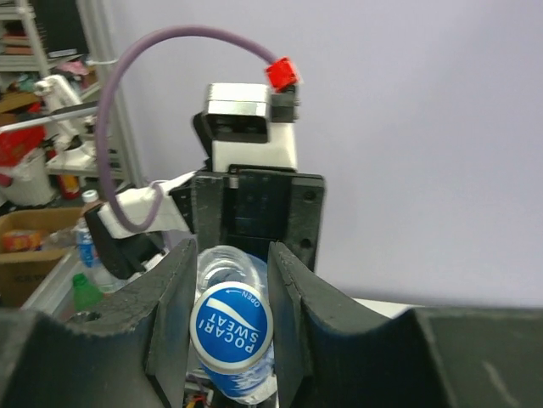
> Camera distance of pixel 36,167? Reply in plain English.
Pixel 36,167 sits about 231.3 cm away.
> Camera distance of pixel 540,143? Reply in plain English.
Pixel 540,143 sits about 62.6 cm away.
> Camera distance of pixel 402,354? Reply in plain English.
Pixel 402,354 sits about 4.0 cm away.
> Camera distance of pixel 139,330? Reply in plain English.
Pixel 139,330 sits about 6.4 cm away.
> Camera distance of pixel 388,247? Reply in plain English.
Pixel 388,247 sits about 78.9 cm away.
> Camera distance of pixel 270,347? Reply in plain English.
Pixel 270,347 sits about 12.7 cm away.
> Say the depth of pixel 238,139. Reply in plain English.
It's roughly 25.9 cm from the lens.
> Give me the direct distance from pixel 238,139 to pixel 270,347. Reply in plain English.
Roughly 16.3 cm.
